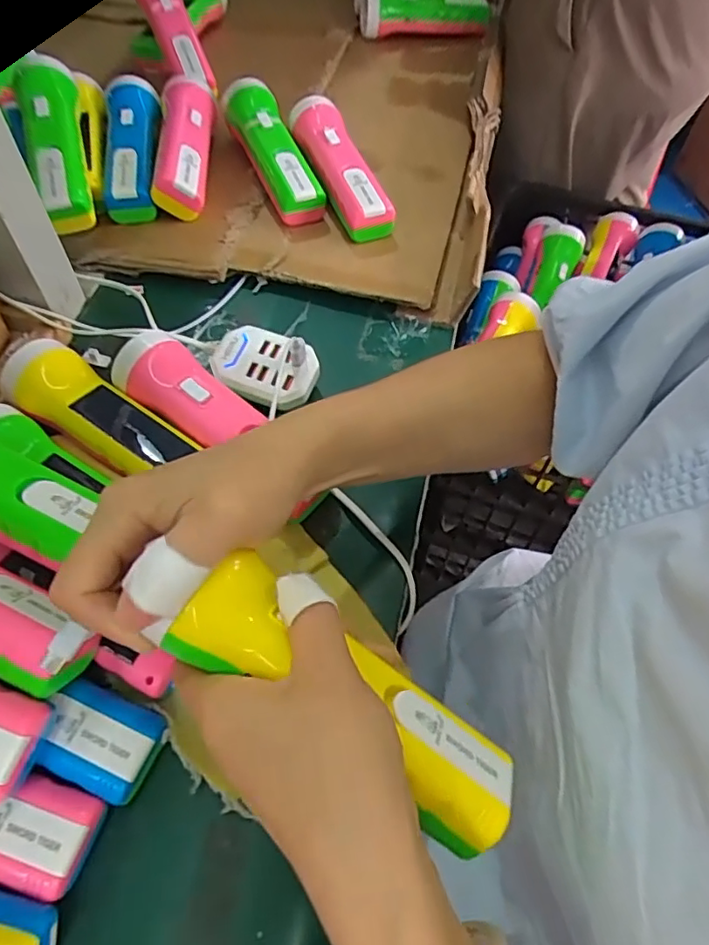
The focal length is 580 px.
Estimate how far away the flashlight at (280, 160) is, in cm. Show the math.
Opposite edges: (237, 79), (313, 223)
Physical size ≈ 15.4 cm
Size in the image = √((313 − 237)² + (223 − 79)²) = 163 px
Distance = focal length × physical size ÷ size in the image = 580 × 15.4 ÷ 163 = 54.8 cm
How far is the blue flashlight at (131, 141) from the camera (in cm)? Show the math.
Opposite edges: (133, 75), (129, 224)
Physical size ≈ 14.1 cm
Size in the image = √((133 − 129)² + (224 − 75)²) = 149 px
Distance = focal length × physical size ÷ size in the image = 580 × 14.1 ÷ 149 = 54.9 cm
